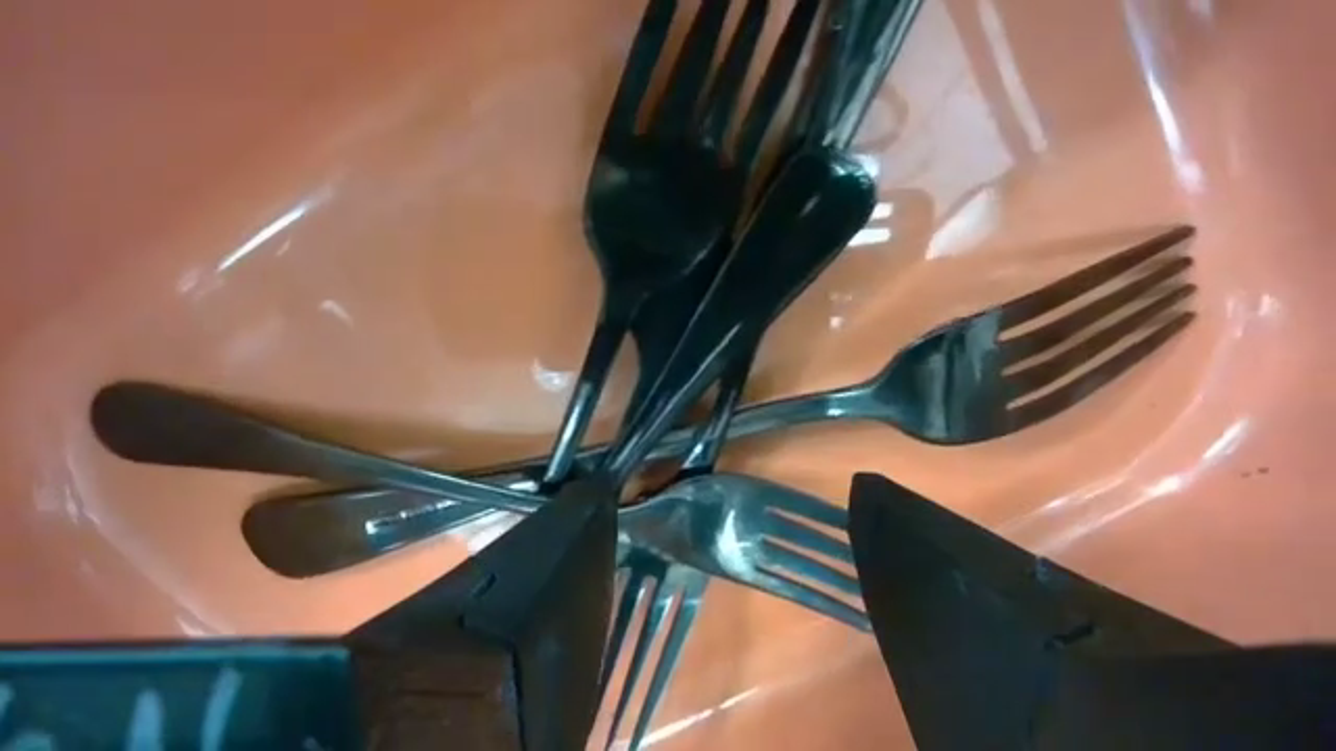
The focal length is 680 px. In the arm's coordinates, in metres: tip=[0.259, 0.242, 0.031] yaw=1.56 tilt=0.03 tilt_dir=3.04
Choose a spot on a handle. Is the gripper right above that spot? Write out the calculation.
Handle: pixel (170, 426)
Going straight down, the gripper lands at: (724, 435)
Error right in the picture ≈ -0.112 m
Error up in the picture ≈ 0.001 m
Picture right, in the arm's axes = (cos(yaw), sin(yaw)) = (cos(1.56), sin(1.56)) = (0.011, 1.000)
Picture up, in the arm's axes = (-sin(yaw), cos(yaw)) = (-1.000, 0.011)
Move = error right * picture right + error up * picture up = -0.112 * (0.011, 1.000) + 0.001 * (-1.000, 0.011) = (-0.002, -0.112) m
Target = tip + move = (0.259, 0.242) + (-0.002, -0.112) = (0.257, 0.130) m
Length of the move = sqrt((-0.002)^2 + (-0.112)^2) = 0.112 m
Lined up (within 0.02 m)? 0.112 >= 0.02, so no
